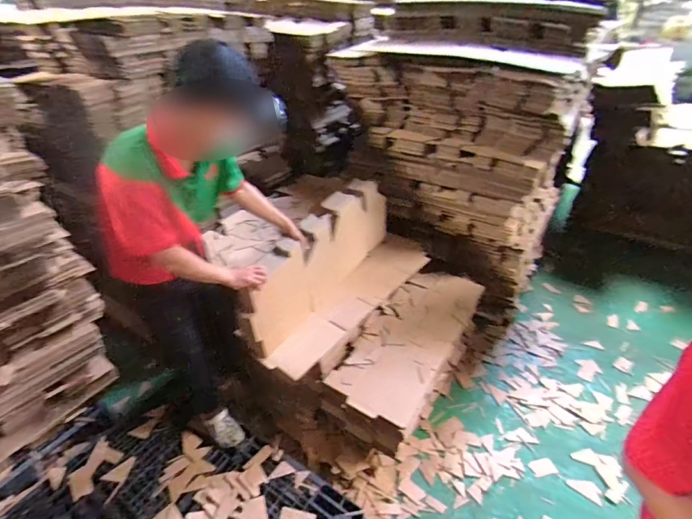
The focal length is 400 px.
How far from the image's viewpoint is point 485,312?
7.610 ft

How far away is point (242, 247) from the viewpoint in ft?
5.476

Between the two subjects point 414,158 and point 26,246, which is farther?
point 414,158

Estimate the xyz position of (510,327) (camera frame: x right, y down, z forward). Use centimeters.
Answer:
(92.7, 38.3, 231.3)

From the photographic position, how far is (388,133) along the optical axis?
2.139 meters

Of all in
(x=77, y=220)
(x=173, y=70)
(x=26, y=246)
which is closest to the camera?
(x=26, y=246)

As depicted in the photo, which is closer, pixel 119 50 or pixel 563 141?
pixel 119 50

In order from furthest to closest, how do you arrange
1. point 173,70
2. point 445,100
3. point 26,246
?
point 445,100
point 173,70
point 26,246

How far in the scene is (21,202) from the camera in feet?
4.479

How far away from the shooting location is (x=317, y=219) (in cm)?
166.4

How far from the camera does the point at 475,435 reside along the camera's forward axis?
5.849 ft

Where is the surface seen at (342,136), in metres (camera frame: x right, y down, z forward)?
(-0.026, -0.745, 2.423)

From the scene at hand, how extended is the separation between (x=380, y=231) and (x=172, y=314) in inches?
42.00

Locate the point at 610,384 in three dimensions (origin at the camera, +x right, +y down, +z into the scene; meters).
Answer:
(1.315, 0.625, 2.055)

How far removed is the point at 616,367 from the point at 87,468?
2509 millimetres

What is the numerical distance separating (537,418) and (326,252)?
1236 mm

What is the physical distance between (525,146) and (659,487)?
1429 mm

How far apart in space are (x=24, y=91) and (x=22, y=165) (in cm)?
68.2

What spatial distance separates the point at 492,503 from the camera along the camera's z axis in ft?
5.129

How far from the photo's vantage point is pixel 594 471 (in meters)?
1.645

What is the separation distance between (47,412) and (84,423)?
0.155 m

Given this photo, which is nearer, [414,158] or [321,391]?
[321,391]

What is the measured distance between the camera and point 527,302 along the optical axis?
238.4 cm
